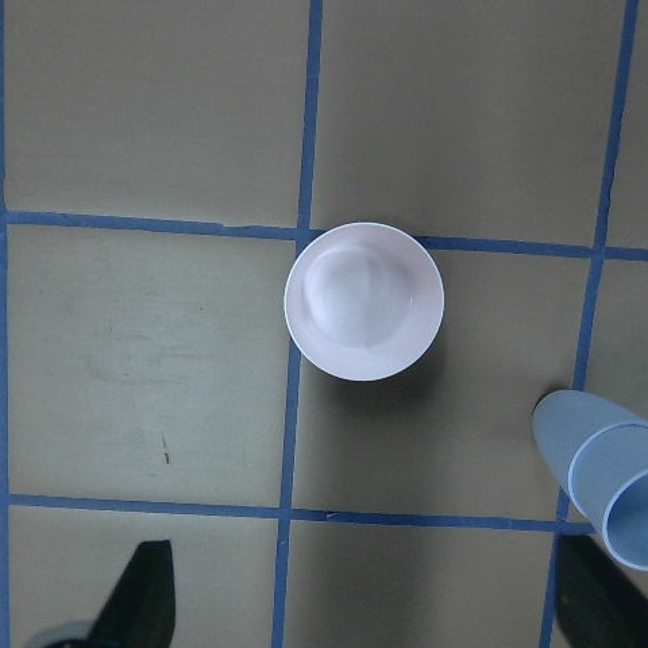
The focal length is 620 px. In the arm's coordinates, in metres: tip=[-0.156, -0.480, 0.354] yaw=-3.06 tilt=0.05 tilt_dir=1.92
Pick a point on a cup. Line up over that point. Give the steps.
Cup: at (614, 462)
Going straight down, the gripper lands at: (321, 332)
Error right in the picture ~ 0.179 m
Error up in the picture ~ -0.064 m
Picture right, in the arm's axes = (cos(yaw), sin(yaw)) = (cos(-3.06), sin(-3.06)) = (-0.997, -0.082)
Picture up, in the arm's axes = (-sin(yaw), cos(yaw)) = (0.082, -0.997)
Move = error right * picture right + error up * picture up = 0.179 * (-0.997, -0.082) + (-0.064) * (0.082, -0.997) = (-0.184, 0.049) m
Goal = tip + move = (-0.156, -0.480) + (-0.184, 0.049) = (-0.340, -0.431) m
Length of the move = sqrt((-0.184)**2 + 0.049**2) = 0.190 m
Lined up before moving (within 0.02 m)? 0.190 >= 0.02, so no
